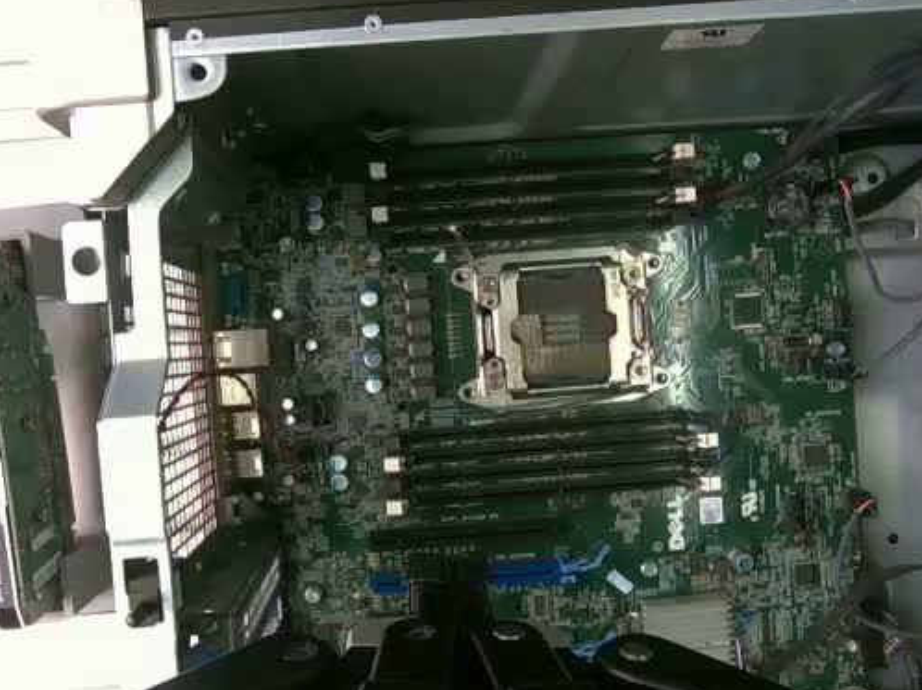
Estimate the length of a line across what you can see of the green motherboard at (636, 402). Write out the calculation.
Physical span ≈ 29.1 cm
Endpoints: (260, 418), (852, 394)
Span in the image = √((852 - 260)² + (418 - 394)²) = 592 px
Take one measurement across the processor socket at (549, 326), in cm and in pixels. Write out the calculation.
Physical span ≈ 8.5 cm
Endpoints: (476, 332), (649, 319)
Span in the image = √((649 - 476)² + (332 - 319)²) = 173 px
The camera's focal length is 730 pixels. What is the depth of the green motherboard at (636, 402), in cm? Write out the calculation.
Depth = focal length · physical span / span in the image = 730 · 29.1 / 592 = 35.9 cm
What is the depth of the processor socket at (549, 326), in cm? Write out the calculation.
Depth = focal length · physical span / span in the image = 730 · 8.5 / 173 = 35.9 cm
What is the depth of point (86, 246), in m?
0.22
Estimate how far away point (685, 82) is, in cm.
29.4
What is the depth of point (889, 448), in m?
0.36
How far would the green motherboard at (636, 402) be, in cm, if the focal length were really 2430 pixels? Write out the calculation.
Depth = focal length · physical span / span in the image = 2430 · 29.1 / 592 = 119.4 cm
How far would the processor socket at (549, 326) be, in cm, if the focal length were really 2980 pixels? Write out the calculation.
Depth = focal length · physical span / span in the image = 2980 · 8.5 / 173 = 146.4 cm
